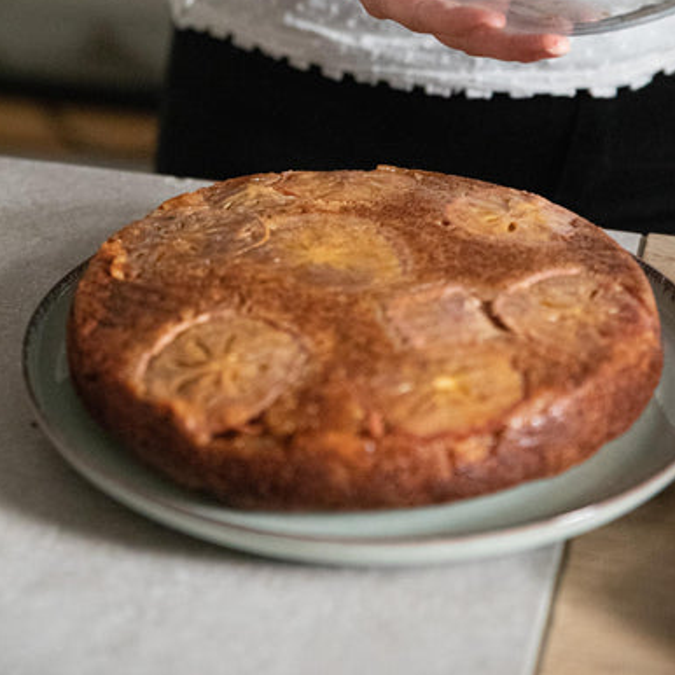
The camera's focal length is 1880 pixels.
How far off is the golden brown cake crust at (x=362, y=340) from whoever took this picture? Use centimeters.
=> ~76.2 cm
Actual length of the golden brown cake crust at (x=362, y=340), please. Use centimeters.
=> ~24.0 cm
